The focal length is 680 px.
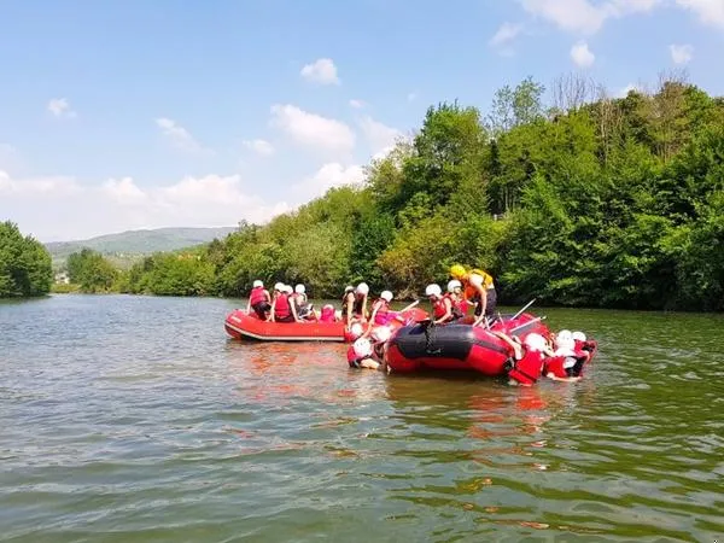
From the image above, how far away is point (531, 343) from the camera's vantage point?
10.9 m

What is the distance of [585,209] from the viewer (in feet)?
119

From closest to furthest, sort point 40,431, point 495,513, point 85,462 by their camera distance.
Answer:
point 495,513, point 85,462, point 40,431

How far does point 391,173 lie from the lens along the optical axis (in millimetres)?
70062

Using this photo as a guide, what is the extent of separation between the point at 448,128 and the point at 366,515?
58.1 m

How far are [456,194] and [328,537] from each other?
52060 mm

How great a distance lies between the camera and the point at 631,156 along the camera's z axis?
36344 mm

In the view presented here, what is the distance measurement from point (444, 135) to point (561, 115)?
1023cm

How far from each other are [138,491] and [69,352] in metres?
12.6

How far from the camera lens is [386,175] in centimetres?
7031

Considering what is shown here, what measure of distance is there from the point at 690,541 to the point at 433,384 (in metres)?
6.53

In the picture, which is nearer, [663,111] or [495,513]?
[495,513]

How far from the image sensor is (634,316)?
27422mm

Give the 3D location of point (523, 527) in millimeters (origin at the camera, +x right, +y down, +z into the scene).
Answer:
(1184, 1885, 5020)

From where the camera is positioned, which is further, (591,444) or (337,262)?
(337,262)

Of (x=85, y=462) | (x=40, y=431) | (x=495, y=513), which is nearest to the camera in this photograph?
(x=495, y=513)

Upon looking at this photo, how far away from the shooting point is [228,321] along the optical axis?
19.2m

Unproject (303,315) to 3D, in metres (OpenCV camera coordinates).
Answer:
(-1.59, 1.20, 18.53)

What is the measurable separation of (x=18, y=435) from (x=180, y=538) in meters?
4.17

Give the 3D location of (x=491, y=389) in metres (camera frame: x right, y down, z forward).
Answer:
(2.03, 1.84, 10.67)

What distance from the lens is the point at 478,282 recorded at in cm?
1221

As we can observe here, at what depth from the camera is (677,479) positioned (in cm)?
607

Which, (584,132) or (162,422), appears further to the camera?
(584,132)
